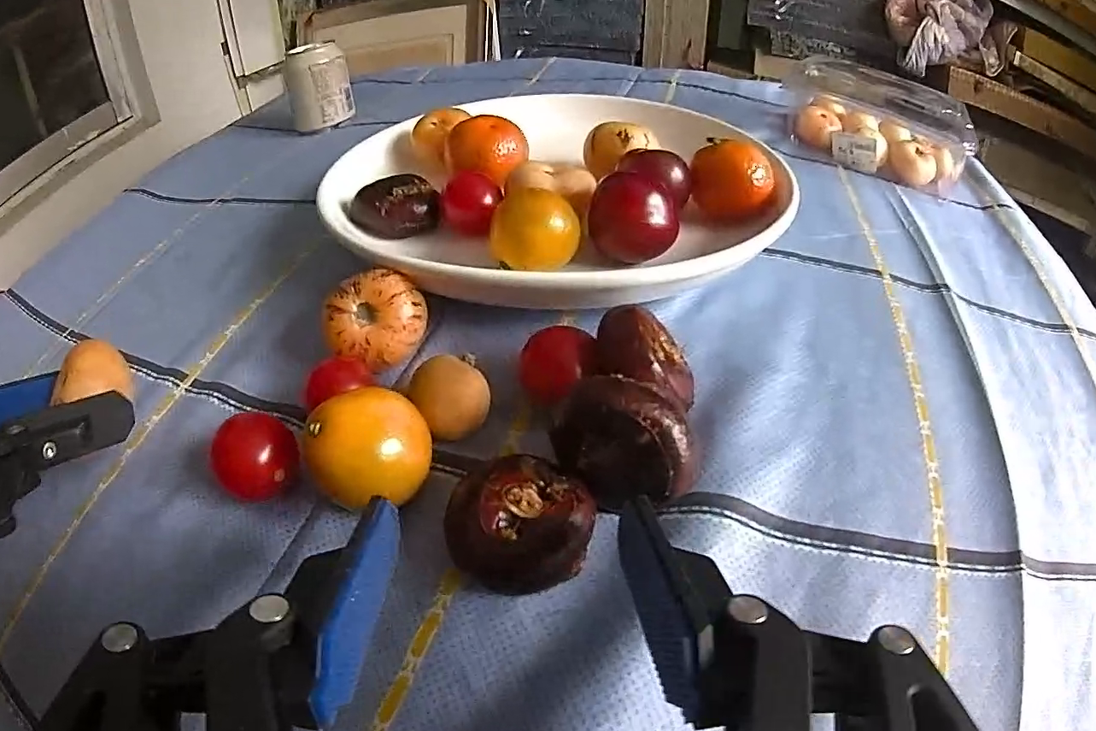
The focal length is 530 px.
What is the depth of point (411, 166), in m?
0.321
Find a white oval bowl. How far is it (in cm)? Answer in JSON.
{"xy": [554, 141], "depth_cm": 34.3}
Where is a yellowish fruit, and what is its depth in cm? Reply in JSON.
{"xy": [450, 392], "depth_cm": 16.6}
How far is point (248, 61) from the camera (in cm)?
124.2
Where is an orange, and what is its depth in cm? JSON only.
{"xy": [369, 442], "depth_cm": 14.1}
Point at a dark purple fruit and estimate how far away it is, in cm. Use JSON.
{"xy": [516, 523], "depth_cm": 13.1}
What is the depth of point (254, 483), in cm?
15.1
